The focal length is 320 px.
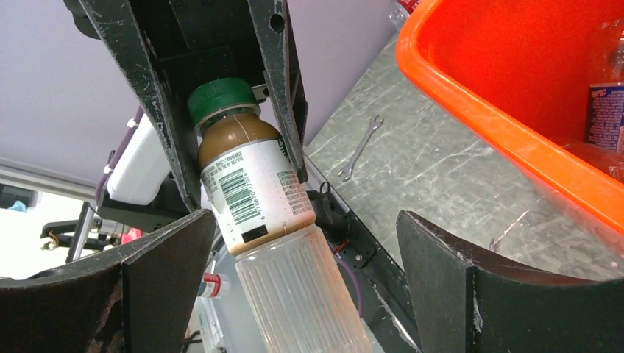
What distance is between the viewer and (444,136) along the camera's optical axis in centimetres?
62.0

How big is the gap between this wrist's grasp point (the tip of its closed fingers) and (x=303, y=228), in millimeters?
11

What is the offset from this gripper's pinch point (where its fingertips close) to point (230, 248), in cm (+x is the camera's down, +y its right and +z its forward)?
(1.7, -3.7, 0.7)

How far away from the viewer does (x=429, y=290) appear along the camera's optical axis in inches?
4.17

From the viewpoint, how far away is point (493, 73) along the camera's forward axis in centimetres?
30.5

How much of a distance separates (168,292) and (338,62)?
0.77 metres

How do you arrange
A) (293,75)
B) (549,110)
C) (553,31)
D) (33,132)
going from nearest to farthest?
(293,75) < (553,31) < (549,110) < (33,132)

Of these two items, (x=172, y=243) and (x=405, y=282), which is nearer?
(x=172, y=243)

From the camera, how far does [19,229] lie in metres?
3.06

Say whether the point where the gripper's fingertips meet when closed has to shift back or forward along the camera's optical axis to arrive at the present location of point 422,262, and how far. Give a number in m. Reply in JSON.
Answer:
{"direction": "back", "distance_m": 0.037}

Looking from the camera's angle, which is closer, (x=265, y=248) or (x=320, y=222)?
(x=265, y=248)

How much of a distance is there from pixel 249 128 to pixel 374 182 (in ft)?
1.82

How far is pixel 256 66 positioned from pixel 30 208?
13.543 ft

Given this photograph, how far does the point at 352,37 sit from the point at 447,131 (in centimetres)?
34.0

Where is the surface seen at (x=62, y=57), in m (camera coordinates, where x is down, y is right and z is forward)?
(-0.200, -0.435, 0.537)

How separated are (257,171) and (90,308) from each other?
9.5 cm

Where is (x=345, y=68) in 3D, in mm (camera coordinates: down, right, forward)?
(-273, 71, 818)

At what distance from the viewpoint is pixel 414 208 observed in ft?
2.02

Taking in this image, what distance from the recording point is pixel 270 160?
0.16m

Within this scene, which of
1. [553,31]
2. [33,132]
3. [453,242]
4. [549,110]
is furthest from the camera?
[33,132]

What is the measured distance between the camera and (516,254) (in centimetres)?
48.1

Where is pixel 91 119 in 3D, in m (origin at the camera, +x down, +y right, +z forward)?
(-0.107, -0.436, 0.609)

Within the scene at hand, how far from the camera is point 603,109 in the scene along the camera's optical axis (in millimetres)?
336

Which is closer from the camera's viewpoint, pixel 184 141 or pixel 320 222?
pixel 184 141

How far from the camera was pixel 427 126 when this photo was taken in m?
0.65

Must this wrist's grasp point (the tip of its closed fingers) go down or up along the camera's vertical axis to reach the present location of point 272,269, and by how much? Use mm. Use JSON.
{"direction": "down", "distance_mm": 25}

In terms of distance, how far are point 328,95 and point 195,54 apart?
678mm
